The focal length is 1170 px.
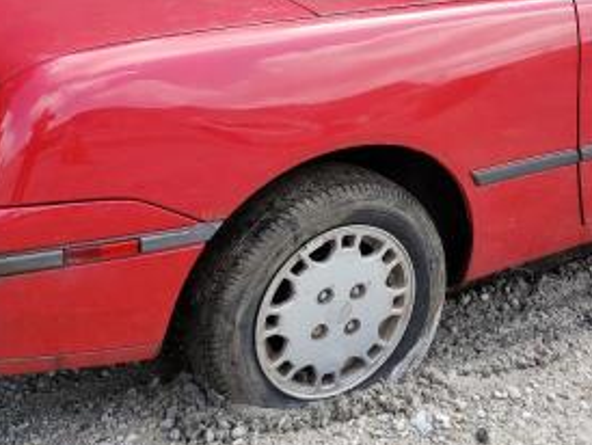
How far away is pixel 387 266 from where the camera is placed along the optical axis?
3.14 meters

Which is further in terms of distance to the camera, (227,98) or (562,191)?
(562,191)

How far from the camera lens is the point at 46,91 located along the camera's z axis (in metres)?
2.53

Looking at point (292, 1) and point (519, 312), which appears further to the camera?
point (519, 312)

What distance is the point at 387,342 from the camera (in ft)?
10.7

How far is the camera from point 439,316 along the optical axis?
3412 mm

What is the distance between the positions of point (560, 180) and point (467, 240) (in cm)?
33

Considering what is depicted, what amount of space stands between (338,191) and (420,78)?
0.35 metres

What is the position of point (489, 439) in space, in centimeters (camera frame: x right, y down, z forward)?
(51, 57, 309)

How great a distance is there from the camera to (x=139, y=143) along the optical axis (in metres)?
2.61

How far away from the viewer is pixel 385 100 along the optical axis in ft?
9.52

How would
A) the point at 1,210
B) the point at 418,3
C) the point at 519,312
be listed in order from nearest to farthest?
the point at 1,210, the point at 418,3, the point at 519,312

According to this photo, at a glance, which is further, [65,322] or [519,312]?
[519,312]

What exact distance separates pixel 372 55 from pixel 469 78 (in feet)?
1.00

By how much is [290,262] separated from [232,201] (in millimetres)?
267

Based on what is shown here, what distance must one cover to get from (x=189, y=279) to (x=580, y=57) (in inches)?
48.9

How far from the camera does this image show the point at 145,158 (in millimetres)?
2626

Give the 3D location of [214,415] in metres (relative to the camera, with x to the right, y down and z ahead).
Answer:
(-0.21, 0.50, 3.14)

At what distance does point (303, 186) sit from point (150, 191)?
444 mm

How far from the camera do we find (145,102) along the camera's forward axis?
102 inches

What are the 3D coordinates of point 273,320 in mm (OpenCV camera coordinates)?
(-55, 248, 3027)

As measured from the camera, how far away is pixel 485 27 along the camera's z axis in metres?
3.05

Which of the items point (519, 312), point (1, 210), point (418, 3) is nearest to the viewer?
point (1, 210)
